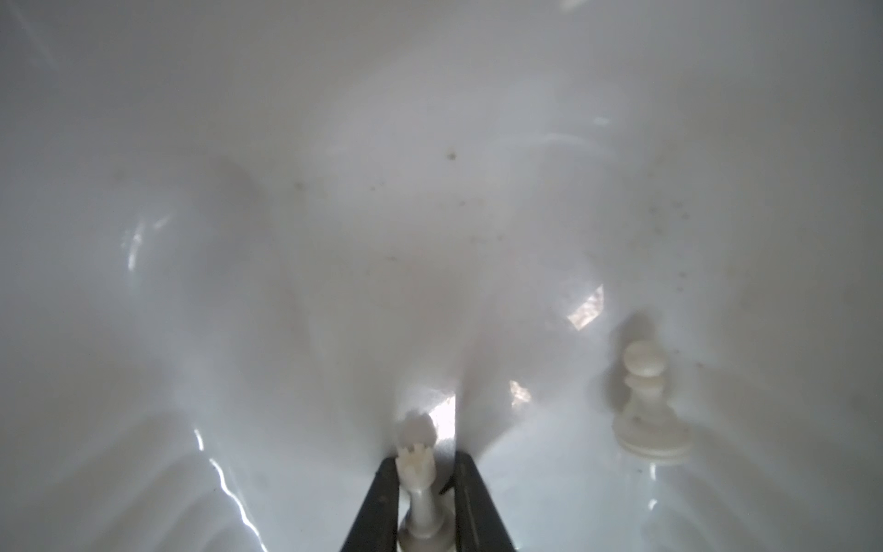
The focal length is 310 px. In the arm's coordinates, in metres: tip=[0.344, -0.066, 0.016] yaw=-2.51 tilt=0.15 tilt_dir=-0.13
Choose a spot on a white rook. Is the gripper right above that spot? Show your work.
White rook: at (419, 470)
Spot straight below the gripper: (421, 475)
Gap right in the picture ≈ 0.000 m
Gap up in the picture ≈ 0.008 m
Picture right, in the arm's axes = (cos(yaw), sin(yaw)) = (cos(-2.51), sin(-2.51)) = (-0.807, -0.590)
Picture up, in the arm's axes = (-sin(yaw), cos(yaw)) = (0.590, -0.807)
Move = gap right × picture right + gap up × picture up = 0.000 × (-0.807, -0.590) + 0.008 × (0.590, -0.807) = (0.005, -0.006) m
Target = tip + move = (0.344, -0.066) + (0.005, -0.006) = (0.349, -0.072) m
Distance to move = √(0.005² + (-0.006)²) = 0.008 m
Lined up (within 0.02 m)? 0.008 < 0.02, so yes
